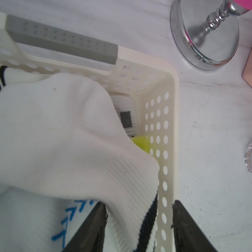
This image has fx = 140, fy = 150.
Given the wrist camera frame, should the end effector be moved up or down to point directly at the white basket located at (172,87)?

up

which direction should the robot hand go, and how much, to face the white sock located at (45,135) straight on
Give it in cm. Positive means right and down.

[-6.1, -3.9]

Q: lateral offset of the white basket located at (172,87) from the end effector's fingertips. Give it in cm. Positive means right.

3.9

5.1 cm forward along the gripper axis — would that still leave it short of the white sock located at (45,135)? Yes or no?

No

